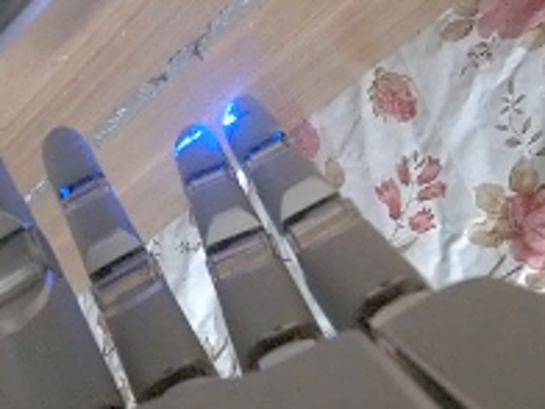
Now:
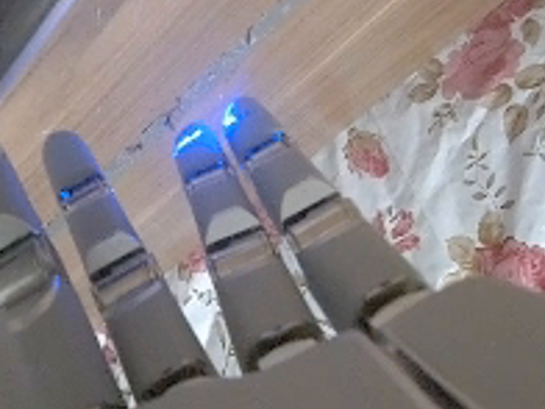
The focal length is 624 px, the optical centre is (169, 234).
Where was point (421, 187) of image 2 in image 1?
[449, 133]
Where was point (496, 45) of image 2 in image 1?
out of view
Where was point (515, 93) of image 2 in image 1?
out of view
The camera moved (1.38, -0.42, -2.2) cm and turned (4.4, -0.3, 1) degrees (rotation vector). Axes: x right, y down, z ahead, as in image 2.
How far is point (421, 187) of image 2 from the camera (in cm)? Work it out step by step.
In image 1: (449, 133)
Lens distortion: small, but non-square pixels can throw off triangulation
Depth by eye ≈ 50.1 cm
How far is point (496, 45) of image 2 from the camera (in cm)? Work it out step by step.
In image 1: out of view, so can't triangulate
Depth by eye ≈ 47.6 cm
